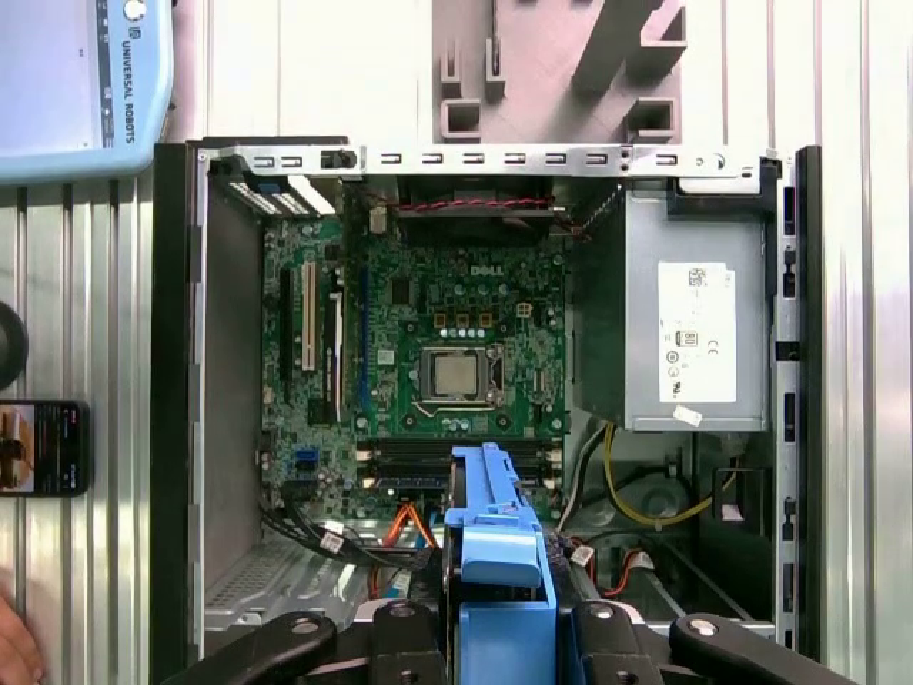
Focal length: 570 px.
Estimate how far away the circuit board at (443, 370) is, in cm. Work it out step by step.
Physical span ≈ 24.1 cm
Endpoints: (263, 367), (564, 373)
Span in the image = √((564 − 263)² + (373 − 367)²) = 301 px
Depth = focal length × physical span / span in the image = 570 × 24.1 / 301 = 45.6 cm
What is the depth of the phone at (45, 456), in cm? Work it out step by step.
Physical span ≈ 7.7 cm
Endpoints: (45, 401), (45, 495)
Span in the image = 495 − 401 = 94 px
Depth = focal length × physical span / span in the image = 570 × 7.7 / 94 = 46.7 cm
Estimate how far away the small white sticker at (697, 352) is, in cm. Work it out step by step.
Physical span ≈ 7.8 cm
Endpoints: (696, 262), (698, 402)
Span in the image = √((698 − 696)² + (402 − 262)²) = 140 px
Depth = focal length × physical span / span in the image = 570 × 7.8 / 140 = 31.8 cm
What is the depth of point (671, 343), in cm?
31.2
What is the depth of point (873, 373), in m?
0.46
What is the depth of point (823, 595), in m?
0.30
